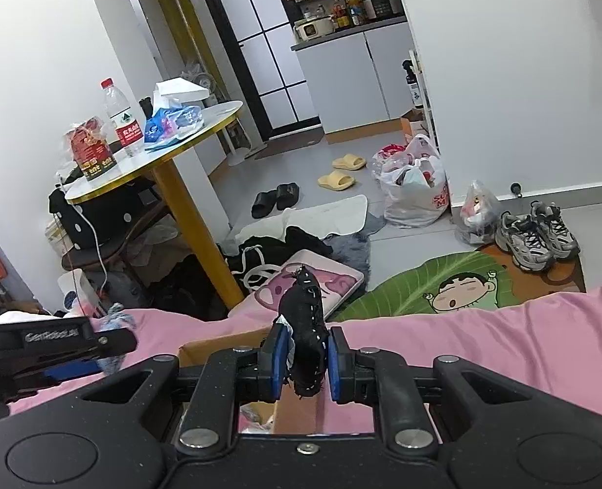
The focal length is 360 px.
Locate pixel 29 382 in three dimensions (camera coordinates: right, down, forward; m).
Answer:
(-0.144, 0.073, 0.143)

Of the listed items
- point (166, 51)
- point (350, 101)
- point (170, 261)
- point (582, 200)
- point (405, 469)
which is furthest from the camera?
point (166, 51)

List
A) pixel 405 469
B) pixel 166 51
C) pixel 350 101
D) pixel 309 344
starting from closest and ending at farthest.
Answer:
pixel 405 469, pixel 309 344, pixel 350 101, pixel 166 51

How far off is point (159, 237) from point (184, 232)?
645 millimetres

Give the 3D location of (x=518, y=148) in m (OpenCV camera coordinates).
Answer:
(0.776, -0.345, 1.107)

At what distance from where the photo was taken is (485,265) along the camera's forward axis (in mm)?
1081

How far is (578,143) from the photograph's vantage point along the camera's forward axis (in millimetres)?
998

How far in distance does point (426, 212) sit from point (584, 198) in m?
0.66

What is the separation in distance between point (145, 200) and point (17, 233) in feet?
2.03

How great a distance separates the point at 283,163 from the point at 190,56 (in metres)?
1.37

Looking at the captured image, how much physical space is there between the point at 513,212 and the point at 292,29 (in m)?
2.29

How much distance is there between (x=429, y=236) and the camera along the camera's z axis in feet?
4.31

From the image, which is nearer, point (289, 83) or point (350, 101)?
point (350, 101)

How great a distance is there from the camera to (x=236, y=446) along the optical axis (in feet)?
0.18

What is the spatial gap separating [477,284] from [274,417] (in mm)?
937

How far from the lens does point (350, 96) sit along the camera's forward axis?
2318 millimetres

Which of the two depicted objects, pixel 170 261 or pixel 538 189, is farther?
pixel 170 261

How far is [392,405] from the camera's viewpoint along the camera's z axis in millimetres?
68

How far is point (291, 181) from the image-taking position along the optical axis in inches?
88.11

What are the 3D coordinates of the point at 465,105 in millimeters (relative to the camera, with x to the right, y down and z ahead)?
(561, -476, 1095)

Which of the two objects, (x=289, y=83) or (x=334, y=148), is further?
(x=289, y=83)

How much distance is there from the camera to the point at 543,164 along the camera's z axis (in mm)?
1102

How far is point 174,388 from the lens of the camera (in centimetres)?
8.4
